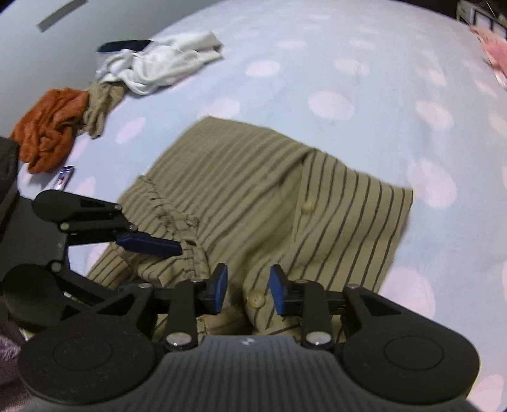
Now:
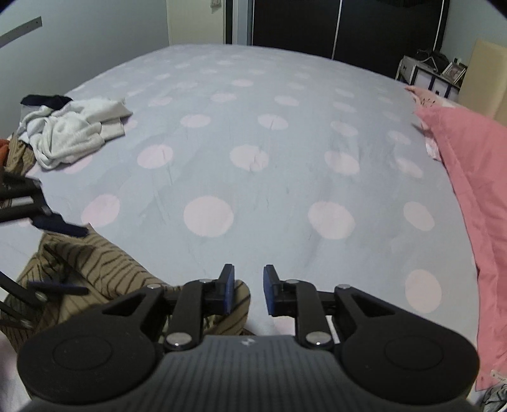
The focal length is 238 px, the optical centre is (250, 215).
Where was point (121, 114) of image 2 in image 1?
[213, 43]
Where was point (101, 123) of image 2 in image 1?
[196, 50]
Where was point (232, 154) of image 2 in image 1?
[336, 64]
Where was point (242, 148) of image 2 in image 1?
[343, 61]
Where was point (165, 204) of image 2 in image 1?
[287, 99]
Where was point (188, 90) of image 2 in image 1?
[271, 24]
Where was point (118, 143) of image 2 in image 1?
[219, 64]
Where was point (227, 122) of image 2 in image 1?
[322, 43]
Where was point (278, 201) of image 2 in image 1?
[387, 97]
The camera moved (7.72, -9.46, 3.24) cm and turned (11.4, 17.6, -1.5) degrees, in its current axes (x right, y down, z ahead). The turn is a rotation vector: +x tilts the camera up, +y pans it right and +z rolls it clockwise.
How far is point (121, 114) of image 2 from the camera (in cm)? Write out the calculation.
Same point in image 1: (213, 43)
Lens distortion: too large to triangulate
Estimated depth ≈ 47.6 cm
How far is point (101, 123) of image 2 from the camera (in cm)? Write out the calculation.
Same point in image 1: (196, 50)
Lens distortion: too large to triangulate
Estimated depth ≈ 44.2 cm
